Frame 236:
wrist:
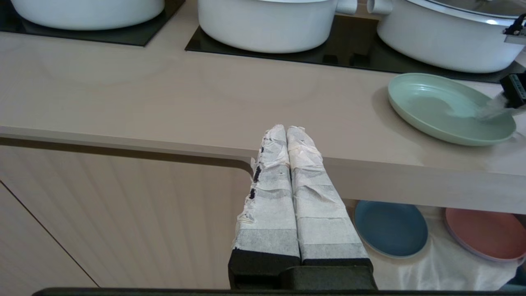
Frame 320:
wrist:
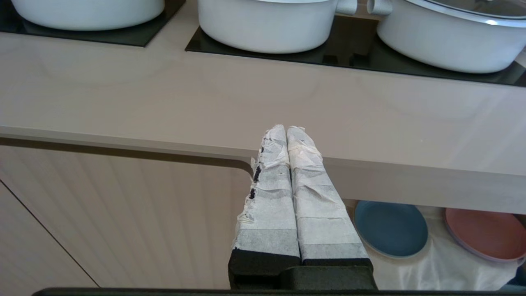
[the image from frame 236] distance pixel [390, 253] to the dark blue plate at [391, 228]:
7.8 centimetres.
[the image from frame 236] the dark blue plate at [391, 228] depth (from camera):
72.9 centimetres.
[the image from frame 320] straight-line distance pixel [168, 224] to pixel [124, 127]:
19.9 centimetres.
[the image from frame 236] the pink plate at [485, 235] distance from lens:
72.4 centimetres.
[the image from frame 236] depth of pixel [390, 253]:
67.4 centimetres.
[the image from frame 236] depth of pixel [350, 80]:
51.9 centimetres.
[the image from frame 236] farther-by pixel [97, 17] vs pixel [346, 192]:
13.2 centimetres.
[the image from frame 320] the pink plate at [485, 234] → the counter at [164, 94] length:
87.8 centimetres.
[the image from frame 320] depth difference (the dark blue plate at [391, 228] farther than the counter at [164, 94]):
30.1 centimetres.
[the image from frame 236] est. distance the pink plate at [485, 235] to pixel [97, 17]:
108.1 centimetres.
